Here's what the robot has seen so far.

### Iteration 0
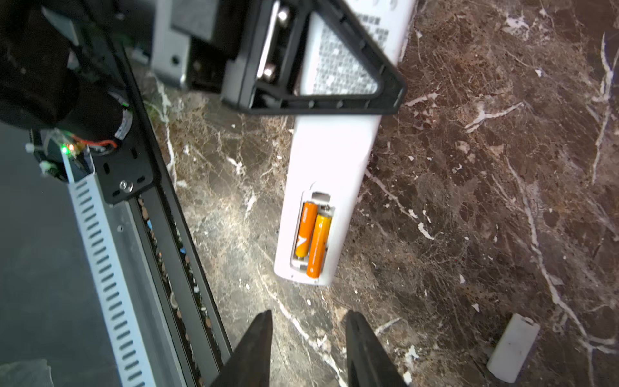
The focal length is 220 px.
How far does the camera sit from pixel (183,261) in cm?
~26cm.
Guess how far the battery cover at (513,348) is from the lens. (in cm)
~21cm.

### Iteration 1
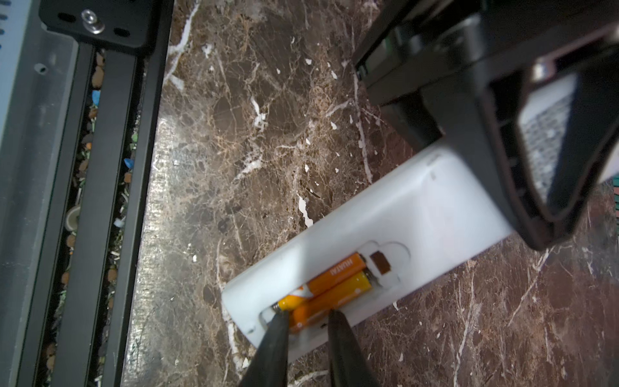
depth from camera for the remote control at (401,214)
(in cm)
~9cm.
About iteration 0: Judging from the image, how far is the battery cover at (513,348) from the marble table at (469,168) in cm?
~17cm.
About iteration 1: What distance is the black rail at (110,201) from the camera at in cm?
~17cm.

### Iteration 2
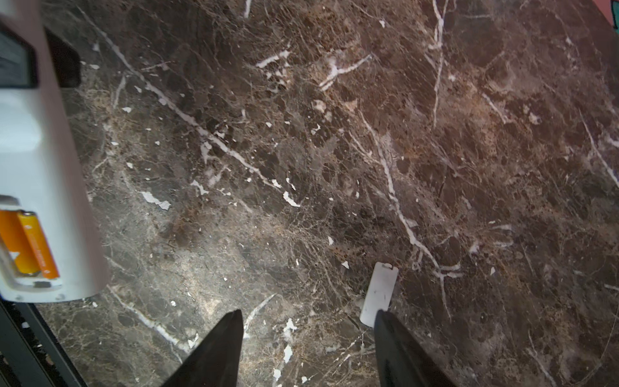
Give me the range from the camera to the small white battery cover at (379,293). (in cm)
~22cm.
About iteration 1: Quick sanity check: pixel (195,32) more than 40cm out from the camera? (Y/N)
N.
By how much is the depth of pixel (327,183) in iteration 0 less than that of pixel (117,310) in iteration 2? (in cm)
7cm.
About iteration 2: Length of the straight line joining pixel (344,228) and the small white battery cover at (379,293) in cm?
~7cm.
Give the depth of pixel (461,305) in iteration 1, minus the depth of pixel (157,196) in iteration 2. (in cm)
5cm.
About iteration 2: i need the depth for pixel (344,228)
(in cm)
~23cm.
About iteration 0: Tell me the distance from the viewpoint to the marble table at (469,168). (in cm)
~25cm.
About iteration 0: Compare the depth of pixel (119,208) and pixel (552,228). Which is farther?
Pixel (119,208).
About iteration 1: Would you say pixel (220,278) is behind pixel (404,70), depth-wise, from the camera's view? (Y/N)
Y.
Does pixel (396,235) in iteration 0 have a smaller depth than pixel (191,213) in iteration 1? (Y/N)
N.
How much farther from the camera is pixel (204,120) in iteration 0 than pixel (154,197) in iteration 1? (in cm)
10cm.
